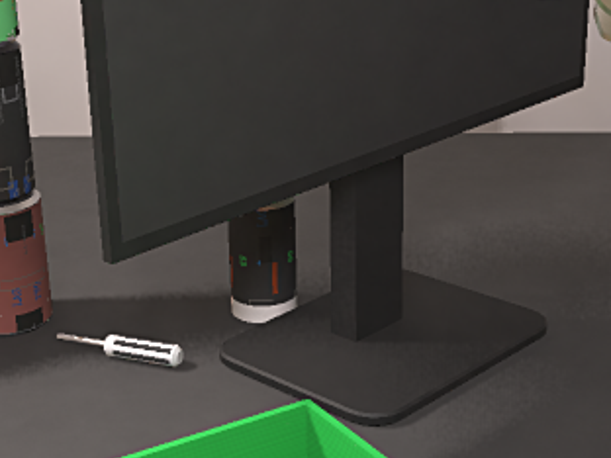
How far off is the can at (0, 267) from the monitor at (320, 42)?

roughly 0.32 m

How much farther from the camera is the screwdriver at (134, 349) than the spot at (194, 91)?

I'd say 0.18 m.

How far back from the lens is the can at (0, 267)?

Depth: 0.96 m.

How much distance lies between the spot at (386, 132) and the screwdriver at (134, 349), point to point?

That's roughly 0.25 m.

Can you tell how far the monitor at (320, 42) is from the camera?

0.82 m.

